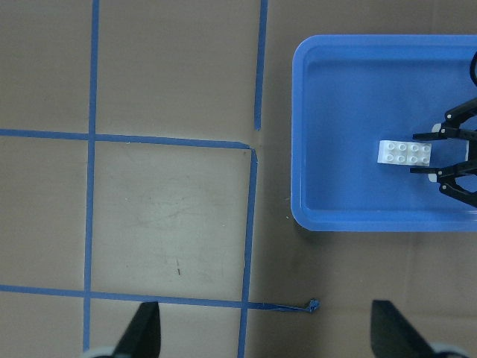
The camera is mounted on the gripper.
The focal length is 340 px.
**Question:** Left/right offset of the blue tray at (x=367, y=89) with respect to the end effector in millimetres? Format: JSON Use signs: + is left.
**Answer:** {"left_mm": -168}

**Question:** Please say whether the small white four-stud plastic brick at (x=401, y=153) lies to the right of the robot's hand. Format: JSON
**Answer:** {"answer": true}

**Question:** How far ahead along the tool axis is the blue tray at (x=367, y=89) from the TCP in millimetres? Format: JSON
**Answer:** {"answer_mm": 348}

**Question:** how far away is the small white four-stud plastic brick at (x=401, y=153) from the camera in this shot
Answer in millimetres. Format: JSON
**Answer:** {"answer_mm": 480}

**Question:** In the wrist cam view, is the blue tray at (x=367, y=89) up or down from where the gripper points, and by how much in millimetres? Format: JSON Positive means up.
**Answer:** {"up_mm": 152}

